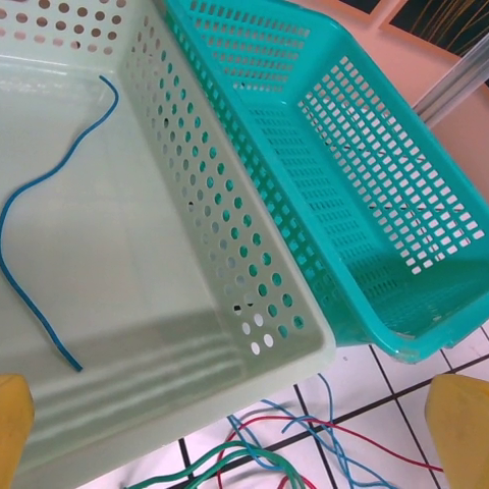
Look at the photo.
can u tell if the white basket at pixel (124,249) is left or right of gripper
left
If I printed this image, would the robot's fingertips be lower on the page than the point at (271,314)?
yes
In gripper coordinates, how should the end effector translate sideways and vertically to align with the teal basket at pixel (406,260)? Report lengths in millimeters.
right: 194; down: 132
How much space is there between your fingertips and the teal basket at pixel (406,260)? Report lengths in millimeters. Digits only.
391
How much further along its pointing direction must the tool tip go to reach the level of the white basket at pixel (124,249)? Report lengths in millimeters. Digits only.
189
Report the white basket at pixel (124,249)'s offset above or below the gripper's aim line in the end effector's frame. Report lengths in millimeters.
down: 58
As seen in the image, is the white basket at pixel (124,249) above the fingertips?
yes
